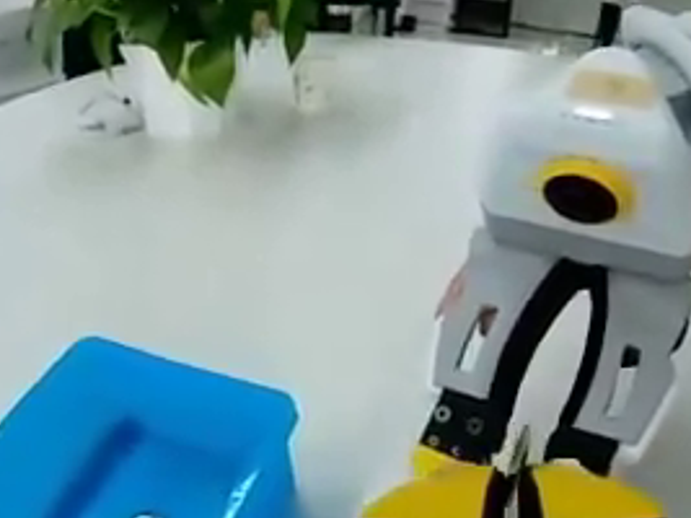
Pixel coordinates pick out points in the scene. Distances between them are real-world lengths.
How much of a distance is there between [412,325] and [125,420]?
0.19m

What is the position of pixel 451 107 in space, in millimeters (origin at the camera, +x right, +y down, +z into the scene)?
(172, -254, 879)

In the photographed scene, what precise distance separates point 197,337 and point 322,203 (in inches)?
8.73

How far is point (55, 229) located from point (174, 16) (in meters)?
0.26

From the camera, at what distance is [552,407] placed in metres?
0.28

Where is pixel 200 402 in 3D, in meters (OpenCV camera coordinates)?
(-0.070, 0.065, 0.242)

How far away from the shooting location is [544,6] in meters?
4.88

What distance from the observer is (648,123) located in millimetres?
129

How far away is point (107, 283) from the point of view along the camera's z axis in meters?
0.40

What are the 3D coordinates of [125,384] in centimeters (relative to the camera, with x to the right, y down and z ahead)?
(-11.5, 6.3, 25.9)

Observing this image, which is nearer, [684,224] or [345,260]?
[684,224]

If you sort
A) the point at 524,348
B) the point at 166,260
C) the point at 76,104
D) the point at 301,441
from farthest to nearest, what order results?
the point at 76,104 → the point at 166,260 → the point at 301,441 → the point at 524,348

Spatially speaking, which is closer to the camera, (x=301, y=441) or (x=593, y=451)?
(x=593, y=451)

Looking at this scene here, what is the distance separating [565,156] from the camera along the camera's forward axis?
0.463ft

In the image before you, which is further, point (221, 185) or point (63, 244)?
point (221, 185)

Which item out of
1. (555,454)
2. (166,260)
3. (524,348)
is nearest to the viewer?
(555,454)

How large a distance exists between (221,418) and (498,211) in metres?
0.16

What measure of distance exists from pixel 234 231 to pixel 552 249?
339 millimetres

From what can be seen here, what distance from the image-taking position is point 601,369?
165 millimetres

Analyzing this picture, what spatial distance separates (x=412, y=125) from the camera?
77.2cm

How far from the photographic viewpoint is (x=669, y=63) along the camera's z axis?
143 mm

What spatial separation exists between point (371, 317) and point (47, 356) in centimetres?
22.4

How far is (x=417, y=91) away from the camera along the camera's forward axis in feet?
3.21
